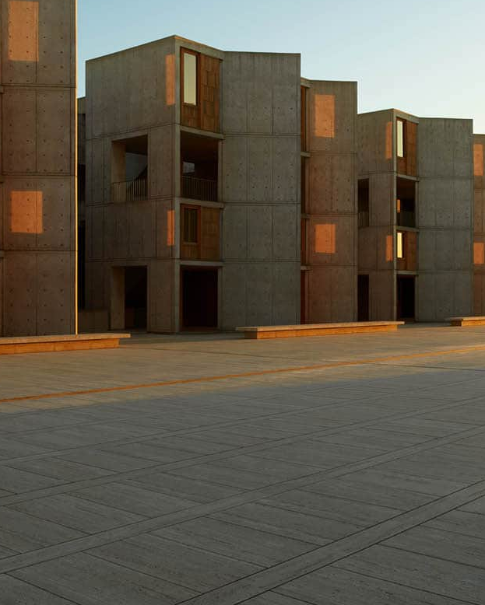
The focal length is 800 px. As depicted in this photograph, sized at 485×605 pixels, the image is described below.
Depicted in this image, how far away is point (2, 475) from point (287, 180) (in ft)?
90.1

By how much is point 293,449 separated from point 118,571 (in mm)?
3442

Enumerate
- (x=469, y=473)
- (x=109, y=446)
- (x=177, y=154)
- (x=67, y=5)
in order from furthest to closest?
(x=177, y=154), (x=67, y=5), (x=109, y=446), (x=469, y=473)

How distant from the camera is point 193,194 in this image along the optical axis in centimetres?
3509

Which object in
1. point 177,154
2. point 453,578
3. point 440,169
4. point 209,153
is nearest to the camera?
point 453,578

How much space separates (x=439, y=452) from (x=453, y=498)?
1639mm

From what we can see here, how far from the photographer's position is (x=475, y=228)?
47292 mm

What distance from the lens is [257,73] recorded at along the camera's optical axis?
108 ft

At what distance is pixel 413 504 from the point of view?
229 inches

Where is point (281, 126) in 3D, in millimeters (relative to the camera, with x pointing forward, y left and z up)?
(33096, -1629, 7382)

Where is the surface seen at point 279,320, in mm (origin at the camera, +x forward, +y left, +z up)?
(33452, -1567, -744)

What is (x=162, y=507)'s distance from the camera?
19.1ft

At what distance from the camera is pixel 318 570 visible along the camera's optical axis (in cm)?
455

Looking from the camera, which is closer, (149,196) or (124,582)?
(124,582)

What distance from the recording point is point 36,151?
86.3 ft

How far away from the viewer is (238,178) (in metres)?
33.0

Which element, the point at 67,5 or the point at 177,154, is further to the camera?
the point at 177,154

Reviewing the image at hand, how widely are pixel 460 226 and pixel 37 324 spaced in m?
25.7

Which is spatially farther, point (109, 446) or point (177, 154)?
point (177, 154)

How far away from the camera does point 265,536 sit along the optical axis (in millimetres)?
5155

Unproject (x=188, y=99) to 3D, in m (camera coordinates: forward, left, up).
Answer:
(31.44, 2.16, 8.08)

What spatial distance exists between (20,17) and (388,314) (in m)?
23.1

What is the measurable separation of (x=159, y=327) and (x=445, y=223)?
19.4 metres
